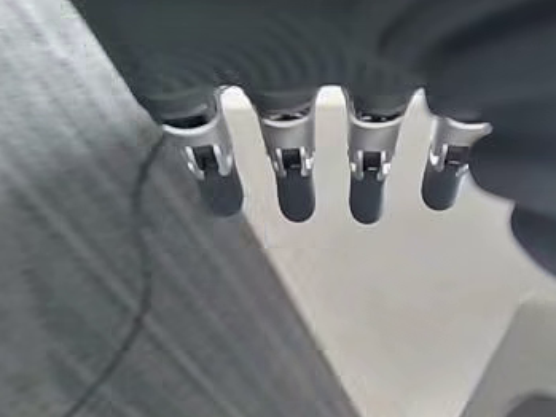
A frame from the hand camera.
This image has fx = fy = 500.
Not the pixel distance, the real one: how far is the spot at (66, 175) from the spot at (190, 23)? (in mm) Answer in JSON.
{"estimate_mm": 633}
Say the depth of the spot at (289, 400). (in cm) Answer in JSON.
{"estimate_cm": 99.4}
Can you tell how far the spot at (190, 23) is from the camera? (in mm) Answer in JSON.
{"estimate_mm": 86}
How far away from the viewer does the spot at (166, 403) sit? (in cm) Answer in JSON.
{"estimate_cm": 81.8}
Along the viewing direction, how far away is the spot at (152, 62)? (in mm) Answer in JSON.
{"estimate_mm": 100}
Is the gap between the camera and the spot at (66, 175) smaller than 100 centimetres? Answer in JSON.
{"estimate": true}
